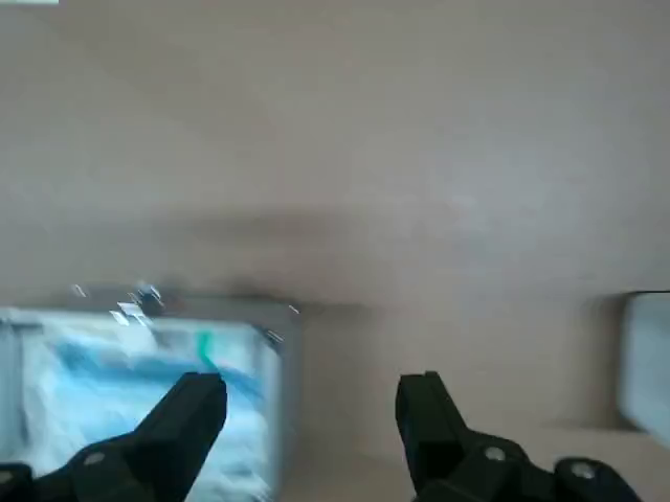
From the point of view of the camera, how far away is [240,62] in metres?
0.43

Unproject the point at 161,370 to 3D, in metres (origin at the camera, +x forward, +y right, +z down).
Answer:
(0.362, -0.159, 0.104)

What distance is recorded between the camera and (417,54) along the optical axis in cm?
41.8

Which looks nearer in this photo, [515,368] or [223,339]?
[223,339]

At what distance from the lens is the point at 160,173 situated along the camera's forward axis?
44.1 centimetres

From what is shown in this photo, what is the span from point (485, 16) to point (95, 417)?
1.790 feet

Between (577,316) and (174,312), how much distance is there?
1.367ft

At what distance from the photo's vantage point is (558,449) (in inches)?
17.69

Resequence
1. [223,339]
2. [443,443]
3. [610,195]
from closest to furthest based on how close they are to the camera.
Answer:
[443,443] → [223,339] → [610,195]

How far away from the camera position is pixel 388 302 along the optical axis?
1.453 ft

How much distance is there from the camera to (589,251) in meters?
0.43

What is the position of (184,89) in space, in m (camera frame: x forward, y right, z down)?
(0.432, -0.165, -0.178)

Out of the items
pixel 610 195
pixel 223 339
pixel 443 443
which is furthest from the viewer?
pixel 610 195

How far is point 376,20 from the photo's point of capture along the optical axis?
16.41 inches

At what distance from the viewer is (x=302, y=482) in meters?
0.47

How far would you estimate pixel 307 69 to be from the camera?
424 mm

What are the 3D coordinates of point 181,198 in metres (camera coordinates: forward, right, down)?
(0.443, -0.172, -0.063)

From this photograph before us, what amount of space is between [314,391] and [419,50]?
1.263 ft

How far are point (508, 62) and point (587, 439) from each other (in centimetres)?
42.0

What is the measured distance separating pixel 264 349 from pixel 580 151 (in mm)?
376

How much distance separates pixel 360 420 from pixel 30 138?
0.48 m

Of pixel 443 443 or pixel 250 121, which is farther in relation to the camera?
pixel 250 121
